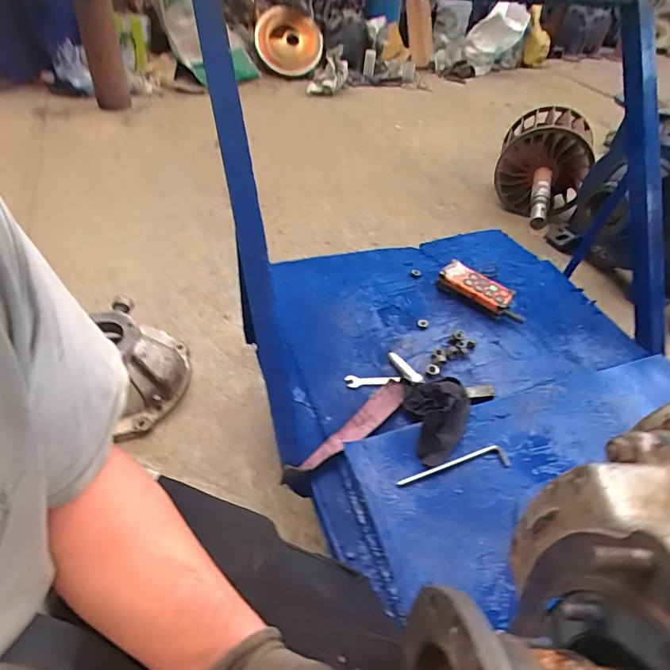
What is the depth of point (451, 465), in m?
0.703
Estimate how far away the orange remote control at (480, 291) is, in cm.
99.6
